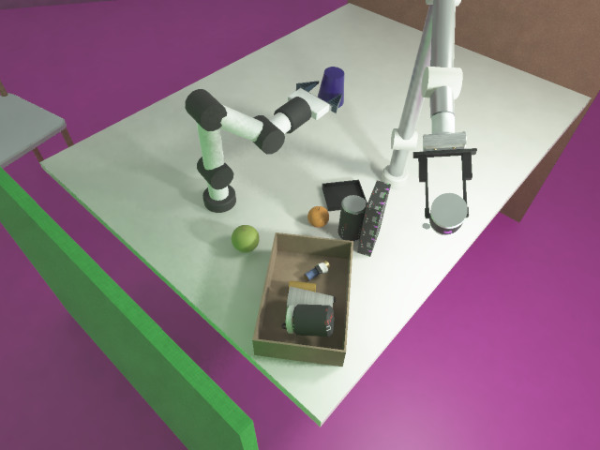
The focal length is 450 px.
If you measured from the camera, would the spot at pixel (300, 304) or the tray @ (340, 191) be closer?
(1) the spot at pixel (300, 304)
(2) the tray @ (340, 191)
1
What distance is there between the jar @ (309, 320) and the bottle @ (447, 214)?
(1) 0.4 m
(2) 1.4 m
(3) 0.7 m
1
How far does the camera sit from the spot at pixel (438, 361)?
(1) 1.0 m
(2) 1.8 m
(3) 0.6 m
2
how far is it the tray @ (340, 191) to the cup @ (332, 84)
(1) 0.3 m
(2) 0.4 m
1
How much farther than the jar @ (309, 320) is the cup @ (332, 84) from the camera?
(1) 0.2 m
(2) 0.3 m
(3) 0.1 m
2
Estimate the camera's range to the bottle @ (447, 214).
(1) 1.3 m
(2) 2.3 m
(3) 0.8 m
3
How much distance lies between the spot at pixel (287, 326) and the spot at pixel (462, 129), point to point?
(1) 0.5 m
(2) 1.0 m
2
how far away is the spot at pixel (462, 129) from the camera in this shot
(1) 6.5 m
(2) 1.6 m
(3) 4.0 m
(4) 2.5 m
2
